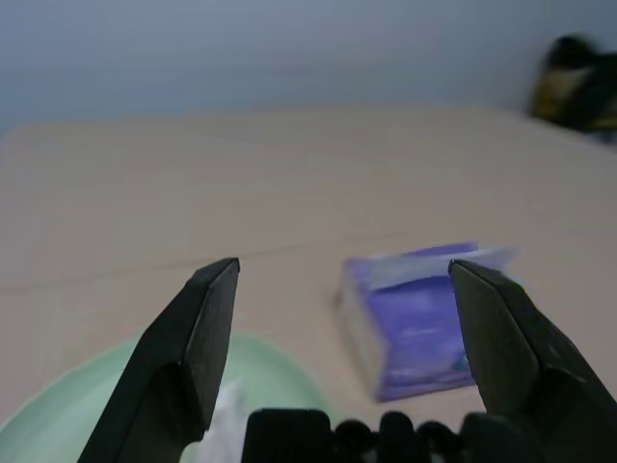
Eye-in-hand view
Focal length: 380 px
[request] Depth-wise, pixel <589, 354> or pixel <574, 356>: which comes first?
[reply] Pixel <574, 356>
[request] Depth-wise, pixel <379, 128> or pixel <152, 277>: which comes first?
[reply] Pixel <152, 277>
[request] Depth-wise, pixel <559, 319> or pixel <241, 147>: which comes first?
[reply] Pixel <559, 319>
[request] How far is pixel <444, 388> from where the picture was taken?
[reply] About 25.5 cm
[request] I'm wondering how far pixel <241, 147> is from pixel <444, 388>.
[reply] About 51.6 cm
[request] In the actual world, pixel <559, 319> is how far from pixel <152, 277>?
[reply] About 36.5 cm
